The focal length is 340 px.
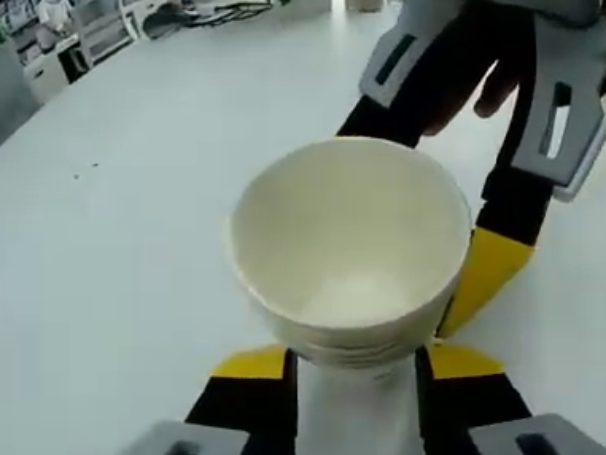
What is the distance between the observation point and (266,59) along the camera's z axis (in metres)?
0.50

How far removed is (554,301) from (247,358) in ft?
0.62

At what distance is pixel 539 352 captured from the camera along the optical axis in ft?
0.51

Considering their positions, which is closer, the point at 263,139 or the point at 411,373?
the point at 411,373

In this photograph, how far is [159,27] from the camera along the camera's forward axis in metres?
0.79

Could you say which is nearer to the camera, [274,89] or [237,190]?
[237,190]

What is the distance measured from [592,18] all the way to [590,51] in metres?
0.01

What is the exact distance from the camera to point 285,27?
0.61m

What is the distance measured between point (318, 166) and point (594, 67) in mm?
110

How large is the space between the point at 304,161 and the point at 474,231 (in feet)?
0.22

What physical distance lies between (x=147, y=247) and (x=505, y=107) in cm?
39.3

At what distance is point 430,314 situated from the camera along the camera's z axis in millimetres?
86

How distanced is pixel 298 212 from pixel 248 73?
42.7cm

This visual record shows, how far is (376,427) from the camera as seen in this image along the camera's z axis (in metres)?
0.16

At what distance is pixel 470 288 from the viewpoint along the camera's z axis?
11.1 centimetres

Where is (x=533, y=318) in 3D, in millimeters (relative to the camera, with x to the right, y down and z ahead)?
(139, 62, 168)

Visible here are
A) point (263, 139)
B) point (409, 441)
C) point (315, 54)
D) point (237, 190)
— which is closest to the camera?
point (409, 441)

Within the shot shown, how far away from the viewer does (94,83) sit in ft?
2.23

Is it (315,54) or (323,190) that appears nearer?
(323,190)

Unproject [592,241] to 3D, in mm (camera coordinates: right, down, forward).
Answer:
(216, 18, 185)

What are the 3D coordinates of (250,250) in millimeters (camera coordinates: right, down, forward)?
(-16, 7, 105)

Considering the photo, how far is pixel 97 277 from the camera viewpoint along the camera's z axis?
264 mm

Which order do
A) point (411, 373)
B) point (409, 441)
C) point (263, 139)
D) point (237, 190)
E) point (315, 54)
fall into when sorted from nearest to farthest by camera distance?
point (409, 441) < point (411, 373) < point (237, 190) < point (263, 139) < point (315, 54)
